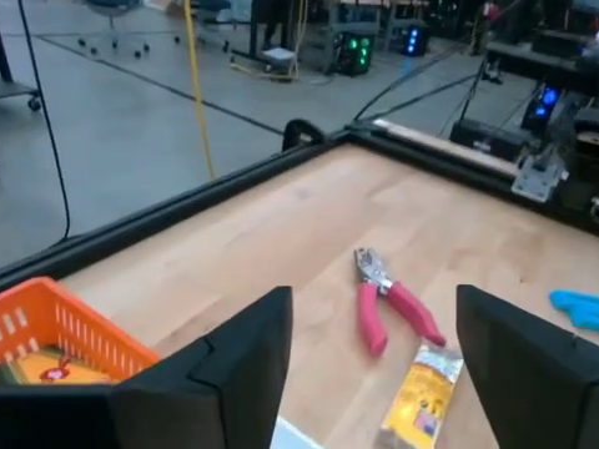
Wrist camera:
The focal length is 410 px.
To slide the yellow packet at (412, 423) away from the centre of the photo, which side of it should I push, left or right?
left
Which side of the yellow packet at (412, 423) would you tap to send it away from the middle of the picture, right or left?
left
